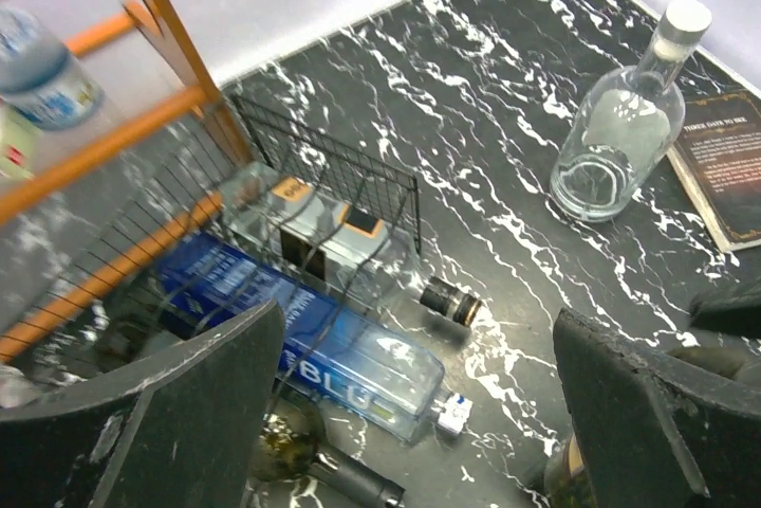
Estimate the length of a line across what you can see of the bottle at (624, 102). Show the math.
Real size ≈ 8.8 cm
Opposite edges: (597, 82), (674, 139)
Size in pixels = √((674 - 597)² + (139 - 82)²) = 96 px
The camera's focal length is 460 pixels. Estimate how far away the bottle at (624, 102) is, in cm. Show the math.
Depth = focal length × real size / size in pixels = 460 × 8.8 / 96 = 42.2 cm
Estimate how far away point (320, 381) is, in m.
0.40
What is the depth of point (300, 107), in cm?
59.8
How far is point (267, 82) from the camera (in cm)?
61.8
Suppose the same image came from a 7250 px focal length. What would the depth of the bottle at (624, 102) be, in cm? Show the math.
Depth = focal length × real size / size in pixels = 7250 × 8.8 / 96 = 664.6 cm
